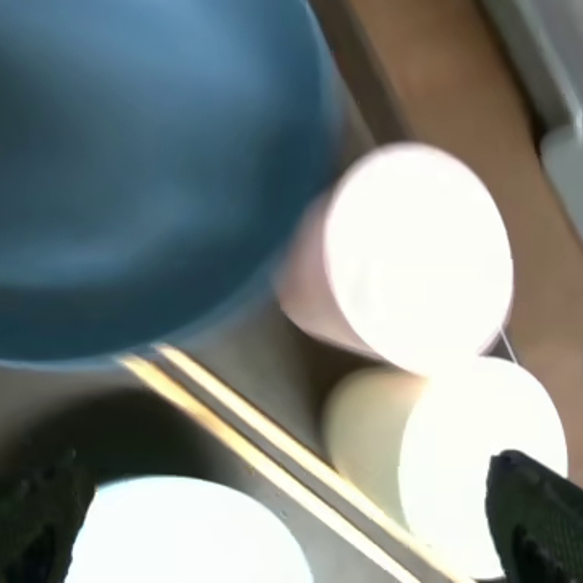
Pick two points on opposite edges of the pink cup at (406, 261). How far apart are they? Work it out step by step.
True span ≈ 7.8 cm
Opposite edges: (372, 356), (445, 153)
Apparent span = √((445 - 372)² + (356 - 153)²) = 216 px
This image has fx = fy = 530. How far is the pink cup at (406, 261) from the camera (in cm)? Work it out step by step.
Distance = focal length · true span / apparent span = 530 · 7.8 / 216 = 19.1 cm
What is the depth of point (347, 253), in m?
0.171
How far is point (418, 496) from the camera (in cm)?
17.4
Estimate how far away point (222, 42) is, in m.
0.237
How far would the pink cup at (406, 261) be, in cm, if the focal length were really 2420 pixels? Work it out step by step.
Distance = focal length · true span / apparent span = 2420 · 7.8 / 216 = 87.4 cm
